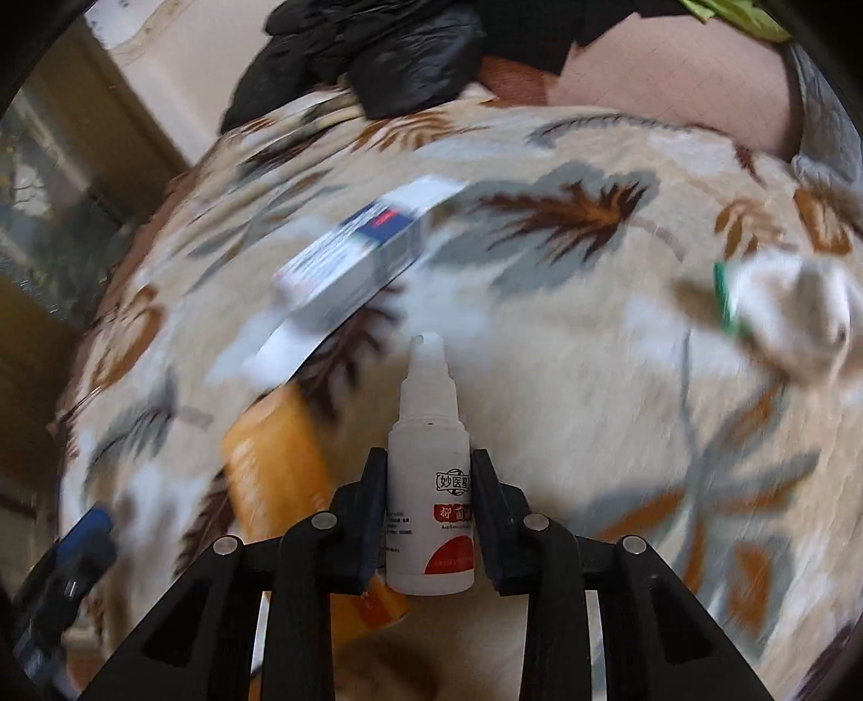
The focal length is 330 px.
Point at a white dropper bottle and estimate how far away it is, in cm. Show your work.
Location: (427, 432)
Endpoints: (388, 464), (470, 464)
Apparent span = 470 - 388 = 82 px
Actual span: about 2.7 cm
Distance from the camera = focal length * actual span / apparent span = 330 * 2.7 / 82 = 10.9 cm
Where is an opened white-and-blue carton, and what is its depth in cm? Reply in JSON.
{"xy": [356, 253], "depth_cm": 14.0}
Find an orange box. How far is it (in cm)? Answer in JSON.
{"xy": [276, 454], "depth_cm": 11.8}
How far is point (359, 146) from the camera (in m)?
0.262
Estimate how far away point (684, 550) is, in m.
0.083
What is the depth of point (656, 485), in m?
0.098
